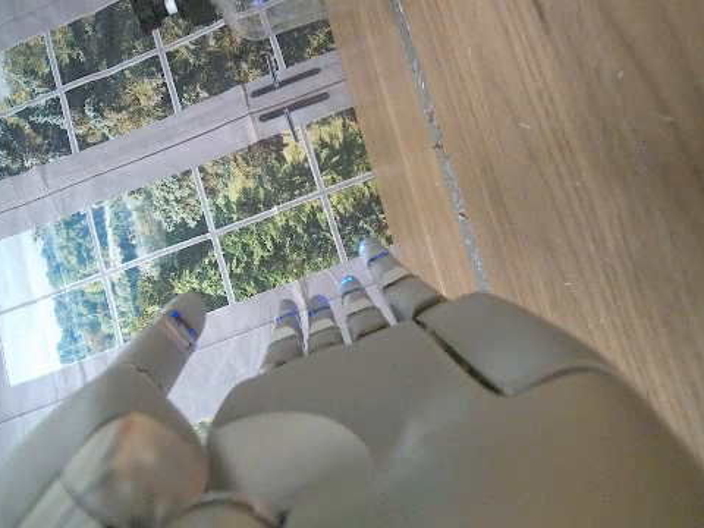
What's the 3D distance pixel (517, 132) to pixel (566, 77) in m? Just the number.
0.04
Which of the two, pixel (517, 132) or pixel (141, 77), is further from the camera?
pixel (141, 77)
Estimate how far from the lens pixel (373, 198) is. In m, please. Just the number.
0.57
depth from camera for pixel (566, 77)
In m, please. Just the number.
0.16
From the camera, how far is pixel (112, 138) in m? Just the number.
0.54
Any idea how far pixel (373, 198) is from pixel (65, 335) in m? Just the number.
0.56
If I'm looking through this camera, how far away is pixel (65, 335) in m? Just the number.
0.49
Estimate the camera's range to pixel (203, 195). In m, please. Just the number.
0.54
